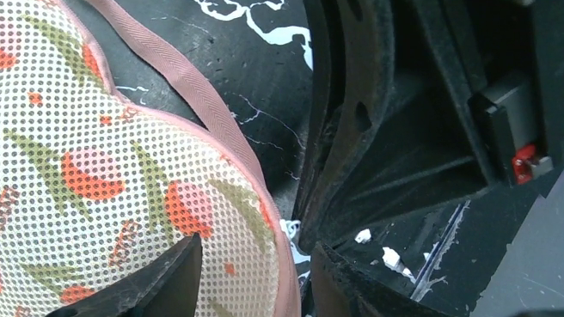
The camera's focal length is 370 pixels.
gripper axis vs the bag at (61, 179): inside 5 centimetres?
no

tcp to the pink strap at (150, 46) along the approach axis, how far
13.8 centimetres

What is the forward (approach-axis) distance from the jaw tips to the bag?
2.7 centimetres

The pink strap, left or right of the fingertips, and how much?
left by 6.6 centimetres

